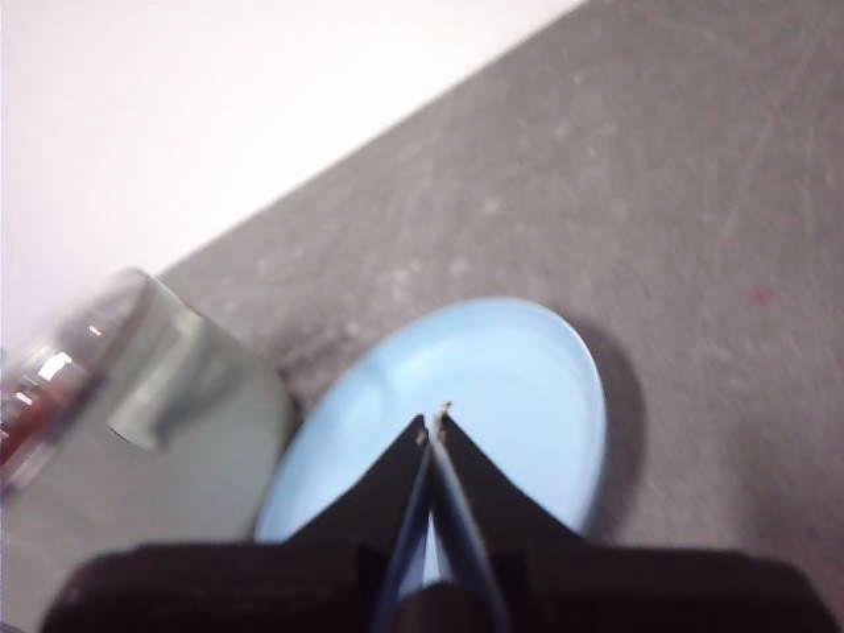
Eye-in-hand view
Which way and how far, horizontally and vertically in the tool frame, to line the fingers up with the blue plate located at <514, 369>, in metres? Right by 0.045 m, down by 0.071 m.
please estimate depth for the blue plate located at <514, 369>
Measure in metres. 0.321 m.
